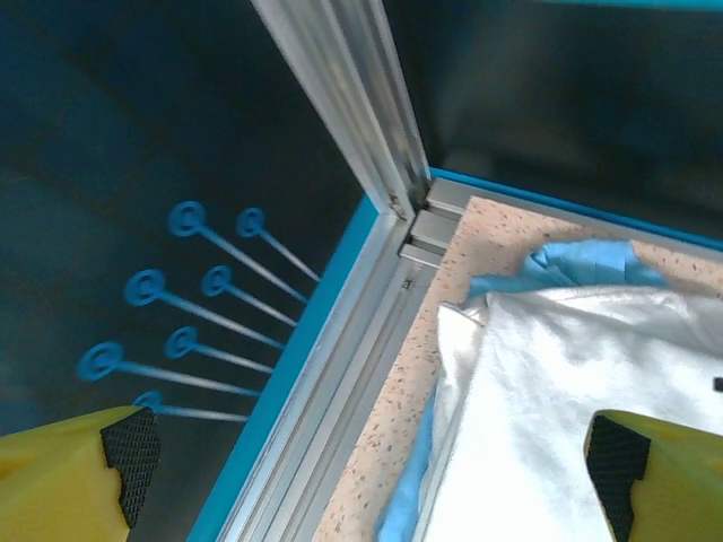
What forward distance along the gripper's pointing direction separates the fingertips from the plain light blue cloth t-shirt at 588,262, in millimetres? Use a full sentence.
To be level with the plain light blue cloth t-shirt at 588,262, the gripper must still advance 165 millimetres.

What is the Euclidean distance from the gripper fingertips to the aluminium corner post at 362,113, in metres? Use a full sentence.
The Euclidean distance from the gripper fingertips to the aluminium corner post at 362,113 is 0.209 metres.

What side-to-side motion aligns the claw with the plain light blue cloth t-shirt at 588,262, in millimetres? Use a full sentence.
The lateral offset of the plain light blue cloth t-shirt at 588,262 from the gripper fingertips is 128 millimetres to the right.

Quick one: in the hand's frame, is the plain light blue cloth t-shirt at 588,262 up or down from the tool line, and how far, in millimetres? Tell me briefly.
The gripper should go 39 millimetres down.

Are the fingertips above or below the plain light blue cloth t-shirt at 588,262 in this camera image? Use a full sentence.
In the camera image, the fingertips are below the plain light blue cloth t-shirt at 588,262.

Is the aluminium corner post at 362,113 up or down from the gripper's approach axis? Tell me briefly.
It's up in the gripper's frame.

